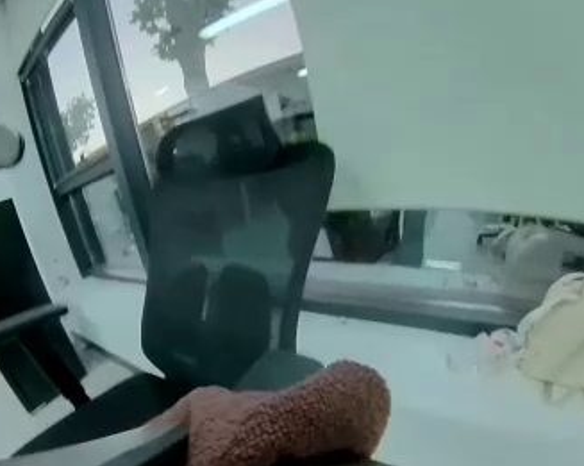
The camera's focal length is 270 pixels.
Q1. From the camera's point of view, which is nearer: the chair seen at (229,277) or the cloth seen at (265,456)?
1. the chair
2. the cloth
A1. 2

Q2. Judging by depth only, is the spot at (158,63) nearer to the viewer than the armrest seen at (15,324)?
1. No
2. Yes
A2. 1

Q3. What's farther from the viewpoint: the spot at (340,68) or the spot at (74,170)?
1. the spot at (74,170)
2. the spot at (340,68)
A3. 1

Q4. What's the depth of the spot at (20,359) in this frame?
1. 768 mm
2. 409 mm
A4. 1

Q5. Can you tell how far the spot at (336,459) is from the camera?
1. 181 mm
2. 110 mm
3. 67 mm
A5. 3

